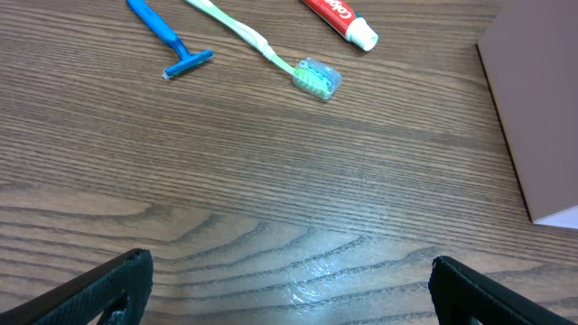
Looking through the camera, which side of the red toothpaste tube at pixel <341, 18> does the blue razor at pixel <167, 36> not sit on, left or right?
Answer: right
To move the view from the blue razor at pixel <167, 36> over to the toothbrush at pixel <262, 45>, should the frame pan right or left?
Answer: right
